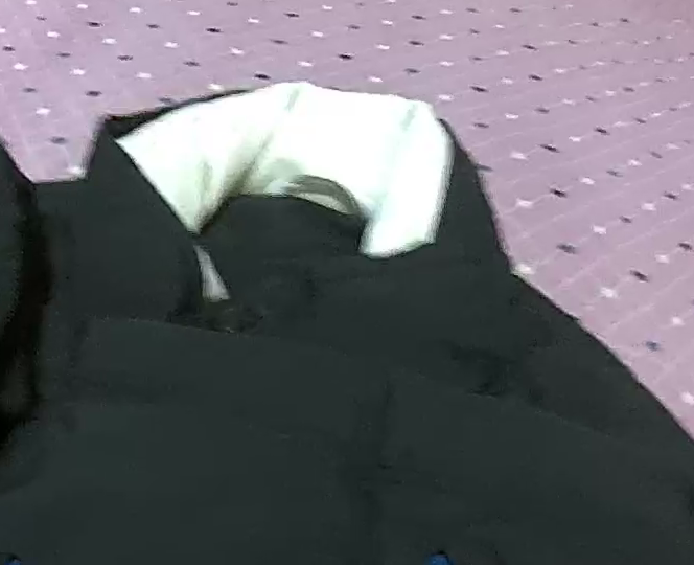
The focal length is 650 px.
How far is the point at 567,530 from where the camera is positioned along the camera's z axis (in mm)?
175

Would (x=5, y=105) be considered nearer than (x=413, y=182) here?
No

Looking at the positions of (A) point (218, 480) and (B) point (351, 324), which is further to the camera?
(B) point (351, 324)

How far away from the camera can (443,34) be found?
51.9 centimetres

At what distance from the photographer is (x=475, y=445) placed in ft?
0.615

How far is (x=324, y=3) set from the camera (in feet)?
1.711

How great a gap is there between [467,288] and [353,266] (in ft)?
0.128

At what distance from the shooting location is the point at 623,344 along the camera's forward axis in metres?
0.315

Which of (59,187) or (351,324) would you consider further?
(59,187)

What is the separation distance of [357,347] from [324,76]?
0.925 feet

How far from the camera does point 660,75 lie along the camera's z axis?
585 mm

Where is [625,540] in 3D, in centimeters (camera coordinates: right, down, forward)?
(8.9, 7.4, 17.5)

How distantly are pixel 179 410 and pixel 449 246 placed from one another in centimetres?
10.8

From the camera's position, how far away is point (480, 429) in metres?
0.190

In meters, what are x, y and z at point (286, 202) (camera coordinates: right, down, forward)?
(-0.027, -0.037, 0.296)

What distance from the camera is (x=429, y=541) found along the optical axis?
0.171 m

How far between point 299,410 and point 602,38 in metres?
0.594
